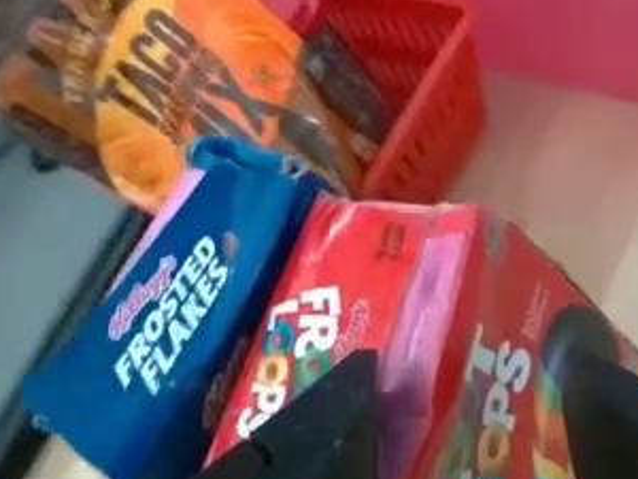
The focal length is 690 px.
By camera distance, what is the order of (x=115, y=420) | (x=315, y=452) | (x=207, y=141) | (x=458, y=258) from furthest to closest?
(x=207, y=141)
(x=115, y=420)
(x=458, y=258)
(x=315, y=452)

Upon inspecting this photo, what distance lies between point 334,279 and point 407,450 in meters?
0.034

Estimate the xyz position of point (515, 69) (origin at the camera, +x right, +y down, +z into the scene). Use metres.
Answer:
(0.078, -0.067, 0.265)

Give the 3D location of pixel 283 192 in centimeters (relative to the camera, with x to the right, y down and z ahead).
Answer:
(-0.6, -0.9, 13.6)

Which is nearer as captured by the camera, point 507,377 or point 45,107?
point 507,377

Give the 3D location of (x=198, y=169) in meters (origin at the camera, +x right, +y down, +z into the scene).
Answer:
(-0.025, -0.015, 0.150)

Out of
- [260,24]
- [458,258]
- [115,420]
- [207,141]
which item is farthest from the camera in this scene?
[260,24]

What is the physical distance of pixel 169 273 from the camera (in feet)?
0.455

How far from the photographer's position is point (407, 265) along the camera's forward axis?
0.363 feet

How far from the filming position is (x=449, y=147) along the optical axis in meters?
0.254

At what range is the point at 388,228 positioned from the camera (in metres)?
0.117

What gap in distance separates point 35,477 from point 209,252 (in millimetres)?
221

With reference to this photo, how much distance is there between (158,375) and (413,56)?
178 millimetres

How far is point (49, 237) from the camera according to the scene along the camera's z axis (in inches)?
71.99

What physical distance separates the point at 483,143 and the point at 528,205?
0.035 metres

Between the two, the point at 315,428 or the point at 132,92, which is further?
the point at 132,92

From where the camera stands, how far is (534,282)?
11.7 centimetres

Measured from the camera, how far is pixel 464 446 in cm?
10.1

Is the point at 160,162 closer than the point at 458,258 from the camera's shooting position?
No

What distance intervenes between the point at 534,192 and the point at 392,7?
8.5 cm

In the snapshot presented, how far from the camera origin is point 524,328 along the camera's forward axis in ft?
0.371

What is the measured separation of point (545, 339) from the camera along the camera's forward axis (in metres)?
0.118

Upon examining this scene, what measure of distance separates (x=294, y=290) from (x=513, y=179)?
0.150 m
